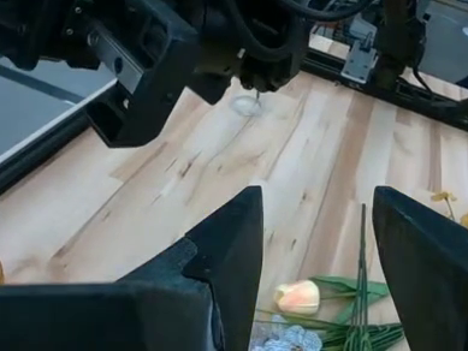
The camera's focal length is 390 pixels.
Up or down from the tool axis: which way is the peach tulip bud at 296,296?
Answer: down
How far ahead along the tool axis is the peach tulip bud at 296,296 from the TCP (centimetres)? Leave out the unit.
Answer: 20.6
